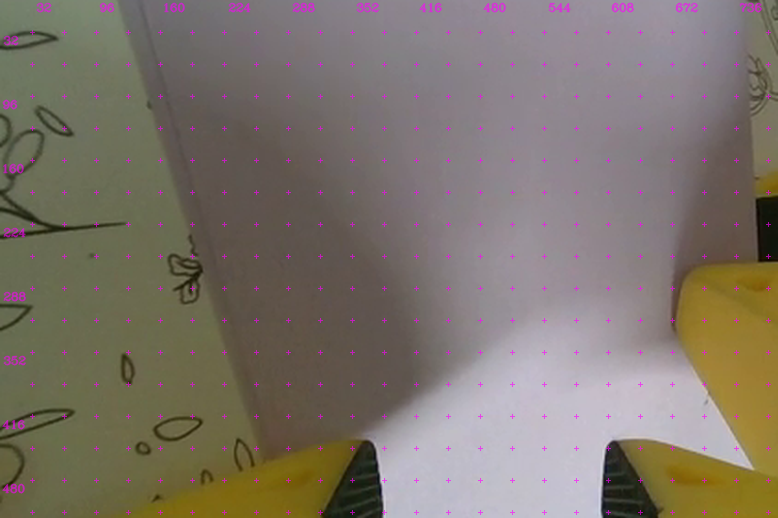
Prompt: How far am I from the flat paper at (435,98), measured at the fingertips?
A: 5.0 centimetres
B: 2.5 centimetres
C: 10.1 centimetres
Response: A

